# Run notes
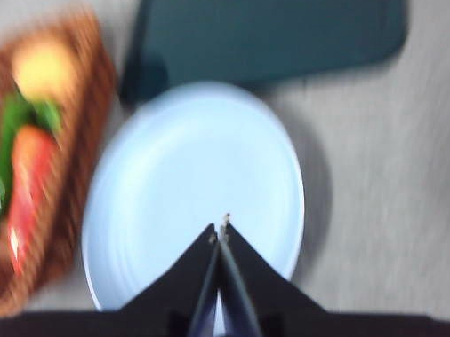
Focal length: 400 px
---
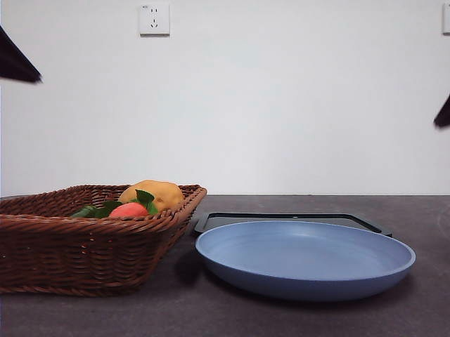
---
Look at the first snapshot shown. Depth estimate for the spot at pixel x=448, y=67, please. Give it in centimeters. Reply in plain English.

The depth is 25.1cm.

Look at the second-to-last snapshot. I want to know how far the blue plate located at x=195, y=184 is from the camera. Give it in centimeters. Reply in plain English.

I'd estimate 32.6cm.

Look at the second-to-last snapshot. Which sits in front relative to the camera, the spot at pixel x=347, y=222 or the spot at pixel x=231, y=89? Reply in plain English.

The spot at pixel x=347, y=222.

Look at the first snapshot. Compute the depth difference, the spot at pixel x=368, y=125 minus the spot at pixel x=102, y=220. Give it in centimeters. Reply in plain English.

My estimate is -9.0cm.

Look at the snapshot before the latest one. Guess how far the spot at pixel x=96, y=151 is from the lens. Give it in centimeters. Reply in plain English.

Its depth is about 39.3cm.

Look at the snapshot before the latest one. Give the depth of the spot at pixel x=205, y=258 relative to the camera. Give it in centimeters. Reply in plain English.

The spot at pixel x=205, y=258 sits about 10.3cm away.

